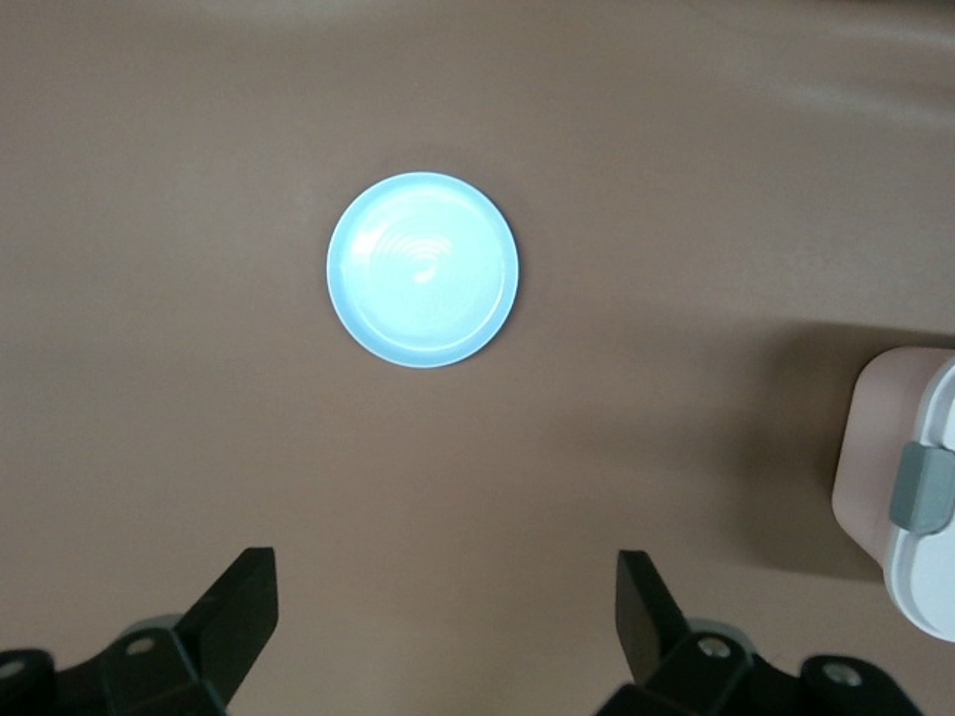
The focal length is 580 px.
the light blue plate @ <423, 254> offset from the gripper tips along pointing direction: 41.3 cm
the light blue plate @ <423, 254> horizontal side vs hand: left
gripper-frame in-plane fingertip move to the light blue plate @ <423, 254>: left: 4.8 cm, up: 13.4 cm
